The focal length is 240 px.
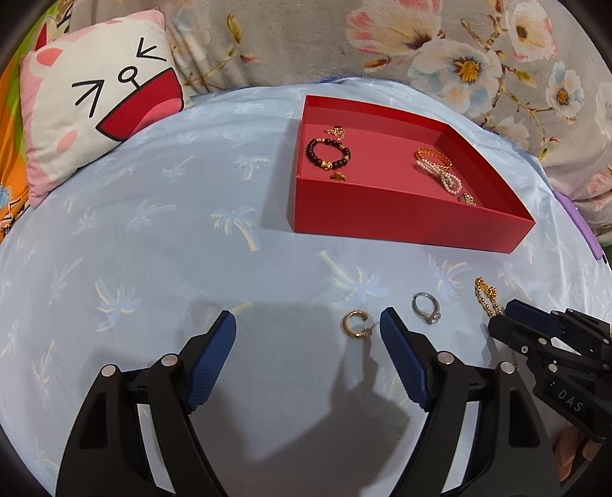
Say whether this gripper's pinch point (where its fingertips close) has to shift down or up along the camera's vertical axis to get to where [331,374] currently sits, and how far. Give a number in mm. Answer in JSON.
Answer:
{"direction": "down", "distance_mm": 32}

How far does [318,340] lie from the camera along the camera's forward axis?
0.404 feet

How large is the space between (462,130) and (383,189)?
0.376 meters

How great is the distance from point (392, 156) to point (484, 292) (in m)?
0.207

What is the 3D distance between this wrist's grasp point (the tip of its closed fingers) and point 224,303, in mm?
49

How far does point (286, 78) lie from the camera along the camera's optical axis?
39.3 centimetres

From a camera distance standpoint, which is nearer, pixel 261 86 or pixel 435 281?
pixel 435 281

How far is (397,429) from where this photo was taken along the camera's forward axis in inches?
3.52

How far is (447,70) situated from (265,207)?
473mm

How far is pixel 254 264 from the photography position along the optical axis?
15.4cm

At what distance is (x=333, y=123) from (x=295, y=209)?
0.236 m

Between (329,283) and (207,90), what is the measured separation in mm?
524

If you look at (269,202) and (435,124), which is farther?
(435,124)

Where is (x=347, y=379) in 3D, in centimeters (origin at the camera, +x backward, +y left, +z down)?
(-10.9, -2.2, 6.9)

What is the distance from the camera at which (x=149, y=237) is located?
0.527 feet

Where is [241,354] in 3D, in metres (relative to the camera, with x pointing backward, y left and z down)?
(-0.114, 0.034, 0.057)

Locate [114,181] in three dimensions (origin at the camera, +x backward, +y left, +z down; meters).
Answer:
(-0.211, 0.238, -0.083)

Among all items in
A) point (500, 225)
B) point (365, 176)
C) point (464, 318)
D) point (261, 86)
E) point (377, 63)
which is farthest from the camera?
point (261, 86)

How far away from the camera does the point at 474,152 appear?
245 millimetres

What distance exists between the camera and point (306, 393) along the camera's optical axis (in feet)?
0.337

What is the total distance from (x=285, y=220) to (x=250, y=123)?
0.213 metres

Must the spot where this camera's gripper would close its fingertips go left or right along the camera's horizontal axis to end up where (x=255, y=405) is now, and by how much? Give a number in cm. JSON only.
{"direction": "left", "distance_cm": 2.5}

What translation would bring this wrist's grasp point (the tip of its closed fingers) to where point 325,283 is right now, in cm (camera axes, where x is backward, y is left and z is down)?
(-1.9, -1.3, -1.3)

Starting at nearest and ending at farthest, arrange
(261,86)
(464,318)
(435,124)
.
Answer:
(464,318), (435,124), (261,86)

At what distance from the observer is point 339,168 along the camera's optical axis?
0.800 ft

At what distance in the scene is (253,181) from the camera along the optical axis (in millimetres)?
219

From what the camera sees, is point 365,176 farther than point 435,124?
No
